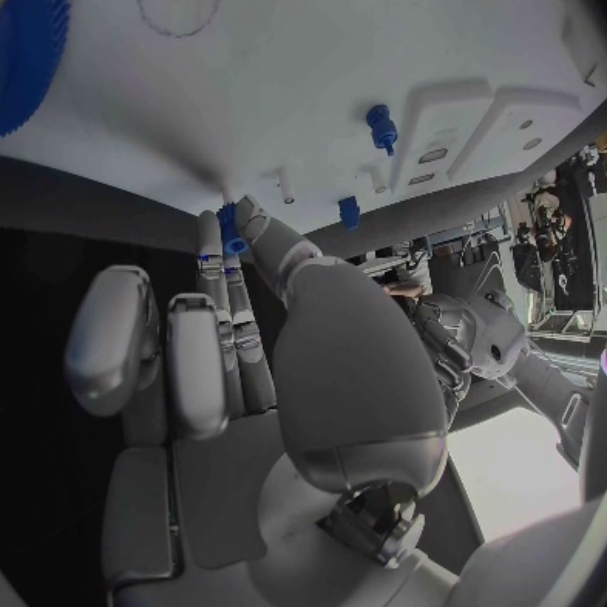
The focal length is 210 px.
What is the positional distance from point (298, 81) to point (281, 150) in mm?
42

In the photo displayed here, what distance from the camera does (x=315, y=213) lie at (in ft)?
0.703

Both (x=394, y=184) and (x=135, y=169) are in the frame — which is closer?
(x=135, y=169)

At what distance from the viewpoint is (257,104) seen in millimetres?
71

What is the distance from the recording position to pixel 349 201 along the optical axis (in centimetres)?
19.0

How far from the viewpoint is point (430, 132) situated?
99 millimetres

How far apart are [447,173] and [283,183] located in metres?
0.167

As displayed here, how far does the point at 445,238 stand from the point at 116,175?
143.4 centimetres

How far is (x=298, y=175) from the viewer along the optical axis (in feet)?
0.448

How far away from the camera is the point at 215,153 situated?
0.091 meters

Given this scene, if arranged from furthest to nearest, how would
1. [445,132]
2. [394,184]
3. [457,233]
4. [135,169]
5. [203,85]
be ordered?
[457,233], [394,184], [445,132], [135,169], [203,85]

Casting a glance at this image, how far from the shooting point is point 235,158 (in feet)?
0.330

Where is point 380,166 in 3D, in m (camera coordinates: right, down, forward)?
(0.063, -0.086, 0.146)

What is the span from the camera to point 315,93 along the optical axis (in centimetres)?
7.3

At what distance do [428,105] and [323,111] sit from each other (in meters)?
0.057

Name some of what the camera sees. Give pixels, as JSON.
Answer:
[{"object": "blue gear", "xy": [6, 51]}]

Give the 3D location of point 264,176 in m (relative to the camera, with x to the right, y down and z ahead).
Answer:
(-0.025, -0.068, 0.127)

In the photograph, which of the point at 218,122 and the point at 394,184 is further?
the point at 394,184
